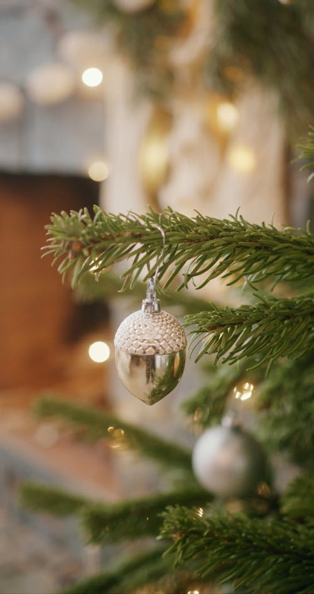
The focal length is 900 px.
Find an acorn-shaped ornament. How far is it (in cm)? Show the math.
Location: (149, 351)
Opposite edges: (149, 403), (151, 279)
Apparent size = sqrt((151 - 149)**2 + (403 - 279)**2) = 124 px
Real size ~ 7.4 cm
Distance from the camera = focal length * real size / apparent size = 900 * 7.4 / 124 = 53.7 cm
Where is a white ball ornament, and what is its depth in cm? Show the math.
Location: (228, 462)
Opposite edges: (198, 438), (257, 484)
Apparent size = sqrt((257 - 198)**2 + (484 - 438)**2) = 75 px
Real size ~ 5.9 cm
Distance from the camera = focal length * real size / apparent size = 900 * 5.9 / 75 = 70.8 cm
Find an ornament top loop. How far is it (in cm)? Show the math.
Location: (152, 282)
Opposite edges: (149, 312), (162, 227)
Apparent size = sqrt((162 - 149)**2 + (312 - 227)**2) = 86 px
Real size ~ 5.2 cm
Distance from the camera = focal length * real size / apparent size = 900 * 5.2 / 86 = 54.4 cm
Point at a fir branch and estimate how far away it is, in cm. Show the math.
Location: (111, 513)
Opposite edges: (22, 502), (211, 500)
Apparent size = sqrt((211 - 22)**2 + (502 - 500)**2) = 189 px
Real size ~ 15.1 cm
Distance from the camera = focal length * real size / apparent size = 900 * 15.1 / 189 = 71.9 cm
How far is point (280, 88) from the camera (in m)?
0.989
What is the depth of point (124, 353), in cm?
53.0
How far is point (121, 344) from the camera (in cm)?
53.0
